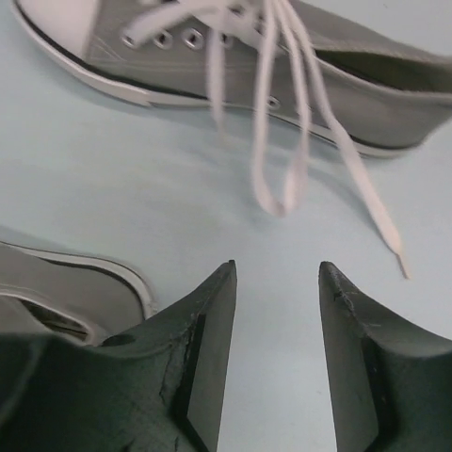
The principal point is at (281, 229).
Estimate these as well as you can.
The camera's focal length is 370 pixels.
Prompt: Position of the shoe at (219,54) w.r.t. the fingertips, camera axes x right, y up, z forward, in meters.
Response: (-0.029, 0.106, 0.035)

